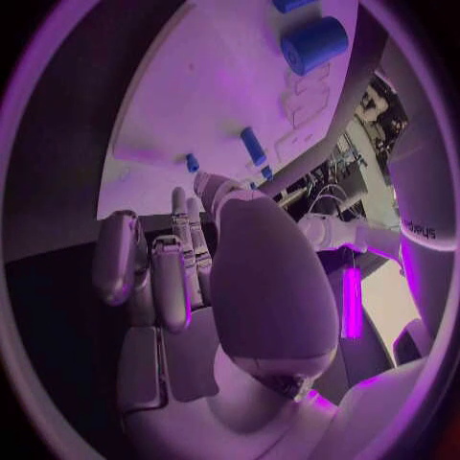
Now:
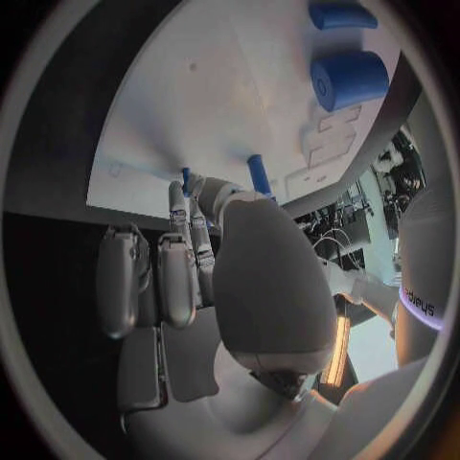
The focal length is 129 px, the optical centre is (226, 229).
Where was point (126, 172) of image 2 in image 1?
[135, 174]
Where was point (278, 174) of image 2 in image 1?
[268, 141]
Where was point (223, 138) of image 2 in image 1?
[218, 120]
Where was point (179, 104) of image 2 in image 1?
[180, 100]
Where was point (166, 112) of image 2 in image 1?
[169, 109]
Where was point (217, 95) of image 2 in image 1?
[209, 85]
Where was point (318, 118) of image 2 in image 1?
[294, 83]
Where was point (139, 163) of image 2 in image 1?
[146, 162]
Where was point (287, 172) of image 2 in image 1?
[275, 138]
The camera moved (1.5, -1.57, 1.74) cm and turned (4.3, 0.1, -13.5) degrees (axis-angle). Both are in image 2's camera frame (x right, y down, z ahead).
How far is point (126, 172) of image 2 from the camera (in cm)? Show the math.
In image 1: (135, 174)
Lens distortion: too large to triangulate
Depth ≈ 10.9 cm
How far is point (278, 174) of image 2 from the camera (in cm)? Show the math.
In image 1: (268, 141)
Lens distortion: too large to triangulate
Depth ≈ 19.3 cm
